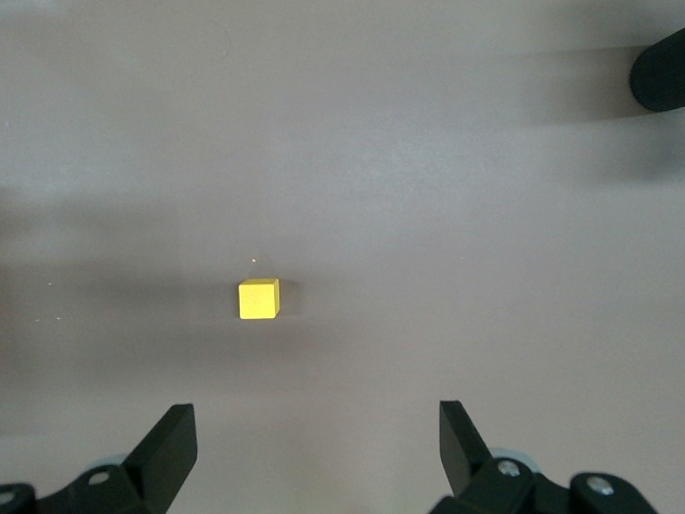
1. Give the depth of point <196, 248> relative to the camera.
~61.2 centimetres
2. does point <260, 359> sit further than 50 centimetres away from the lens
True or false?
true
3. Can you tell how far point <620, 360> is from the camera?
~63.3 centimetres
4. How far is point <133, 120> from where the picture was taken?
~59.2 centimetres
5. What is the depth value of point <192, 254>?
~61.3 centimetres
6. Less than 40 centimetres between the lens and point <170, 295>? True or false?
false
